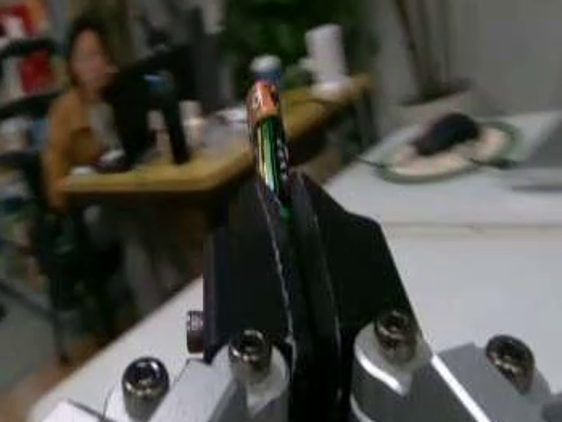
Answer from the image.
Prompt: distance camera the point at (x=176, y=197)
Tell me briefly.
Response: 1.44 metres from the camera.

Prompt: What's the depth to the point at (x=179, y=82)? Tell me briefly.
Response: Maybe 1.74 metres.

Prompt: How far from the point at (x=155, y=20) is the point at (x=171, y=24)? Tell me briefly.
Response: approx 0.19 metres

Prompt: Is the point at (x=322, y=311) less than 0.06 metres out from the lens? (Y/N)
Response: N

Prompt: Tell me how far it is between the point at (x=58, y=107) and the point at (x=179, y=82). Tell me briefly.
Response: Around 0.69 metres.

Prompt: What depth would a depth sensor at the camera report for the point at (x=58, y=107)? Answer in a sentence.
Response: It's 2.10 metres away.

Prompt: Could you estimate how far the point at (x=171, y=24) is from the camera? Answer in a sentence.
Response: That's 3.45 metres.

